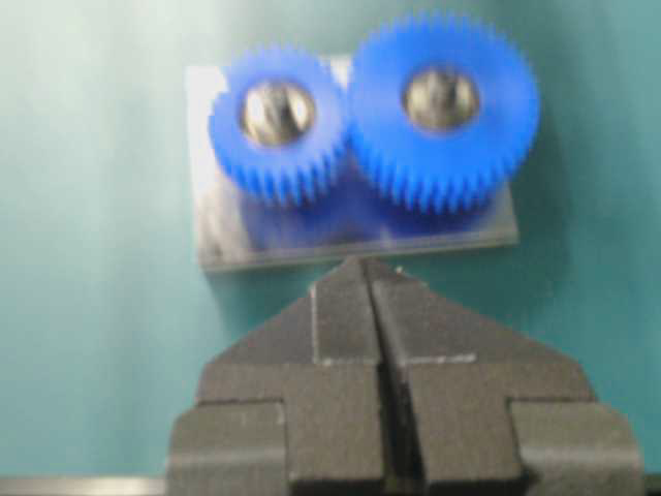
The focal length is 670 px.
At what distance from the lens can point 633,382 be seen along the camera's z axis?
30.7 cm

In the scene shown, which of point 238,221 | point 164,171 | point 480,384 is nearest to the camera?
point 480,384

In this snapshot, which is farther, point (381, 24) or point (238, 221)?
point (381, 24)

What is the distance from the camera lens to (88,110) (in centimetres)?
37.0

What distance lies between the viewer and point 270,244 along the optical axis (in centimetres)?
31.0

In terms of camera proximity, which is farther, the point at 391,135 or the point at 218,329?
the point at 218,329

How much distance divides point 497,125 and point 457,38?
47 mm

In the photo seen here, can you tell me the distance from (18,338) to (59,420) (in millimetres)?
47

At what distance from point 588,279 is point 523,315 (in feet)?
0.125

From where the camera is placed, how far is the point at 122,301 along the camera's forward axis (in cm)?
32.8

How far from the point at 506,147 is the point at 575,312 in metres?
0.094

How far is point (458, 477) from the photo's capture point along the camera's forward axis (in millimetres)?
79

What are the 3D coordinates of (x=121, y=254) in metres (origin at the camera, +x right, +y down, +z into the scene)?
(-0.103, -0.002, 0.337)

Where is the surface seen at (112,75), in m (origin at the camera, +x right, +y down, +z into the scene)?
(-0.121, -0.102, 0.378)

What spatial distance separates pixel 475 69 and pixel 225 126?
0.112 metres

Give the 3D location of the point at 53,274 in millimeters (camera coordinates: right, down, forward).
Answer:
(-136, 8, 334)

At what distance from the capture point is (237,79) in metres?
0.296

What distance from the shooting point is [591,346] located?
1.031 ft

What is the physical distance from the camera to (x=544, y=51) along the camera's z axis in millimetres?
378

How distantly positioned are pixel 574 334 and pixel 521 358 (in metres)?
0.243

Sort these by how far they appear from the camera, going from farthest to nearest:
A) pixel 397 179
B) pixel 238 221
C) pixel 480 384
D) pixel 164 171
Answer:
1. pixel 164 171
2. pixel 238 221
3. pixel 397 179
4. pixel 480 384

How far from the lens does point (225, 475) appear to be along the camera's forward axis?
3.08 inches

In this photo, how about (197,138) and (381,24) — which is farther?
(381,24)
